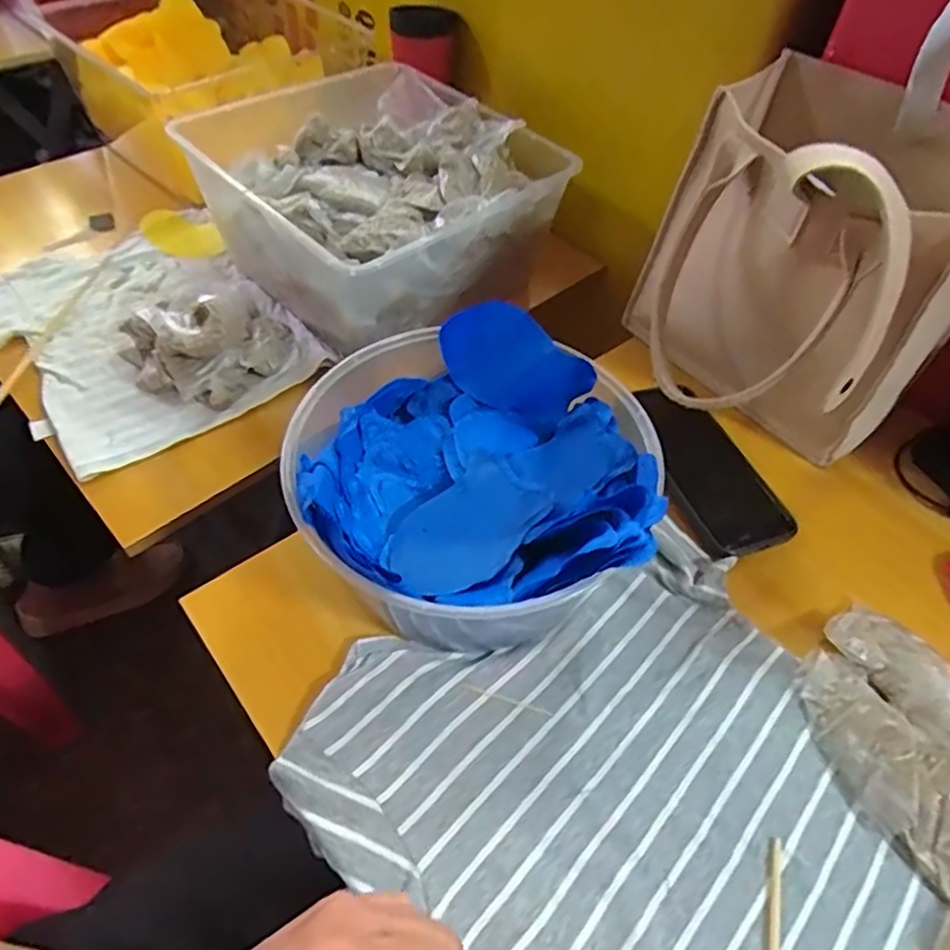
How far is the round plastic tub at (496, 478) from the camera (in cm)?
43.1
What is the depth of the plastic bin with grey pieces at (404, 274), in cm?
69.0
